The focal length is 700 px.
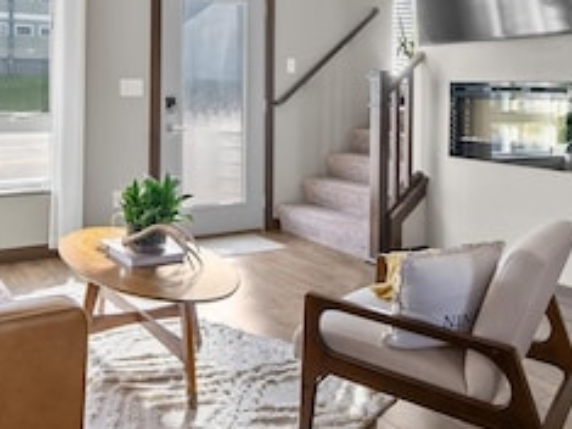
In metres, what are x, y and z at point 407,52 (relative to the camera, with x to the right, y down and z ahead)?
(1.11, -1.49, 6.20)

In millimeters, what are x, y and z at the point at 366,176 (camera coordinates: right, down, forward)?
(651, -335, 5690)

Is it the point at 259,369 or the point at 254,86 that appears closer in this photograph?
the point at 259,369

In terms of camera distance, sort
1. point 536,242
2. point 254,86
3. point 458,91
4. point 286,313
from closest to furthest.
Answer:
point 536,242 < point 286,313 < point 458,91 < point 254,86

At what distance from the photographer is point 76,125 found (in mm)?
4616

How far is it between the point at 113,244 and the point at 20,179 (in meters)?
2.09

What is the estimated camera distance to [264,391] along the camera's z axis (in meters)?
2.88

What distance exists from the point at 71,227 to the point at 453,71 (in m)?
2.76

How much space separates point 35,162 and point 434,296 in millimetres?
3548

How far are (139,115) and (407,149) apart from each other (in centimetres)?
196

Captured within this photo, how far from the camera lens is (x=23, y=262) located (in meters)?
4.74

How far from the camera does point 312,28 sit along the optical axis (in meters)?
5.84

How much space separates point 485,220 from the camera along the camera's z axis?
4.50 m

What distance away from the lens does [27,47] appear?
4.58 m

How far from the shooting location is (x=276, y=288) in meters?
4.26

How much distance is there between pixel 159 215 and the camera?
2.93 m

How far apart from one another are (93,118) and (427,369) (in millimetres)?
3518

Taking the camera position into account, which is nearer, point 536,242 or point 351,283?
point 536,242

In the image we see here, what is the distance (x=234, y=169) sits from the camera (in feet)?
18.5

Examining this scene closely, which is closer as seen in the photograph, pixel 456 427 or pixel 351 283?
pixel 456 427

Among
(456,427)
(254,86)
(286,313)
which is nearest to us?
(456,427)

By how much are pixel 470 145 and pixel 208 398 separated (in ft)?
8.45

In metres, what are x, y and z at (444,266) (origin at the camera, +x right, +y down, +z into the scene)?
(0.45, 0.14, 2.04)
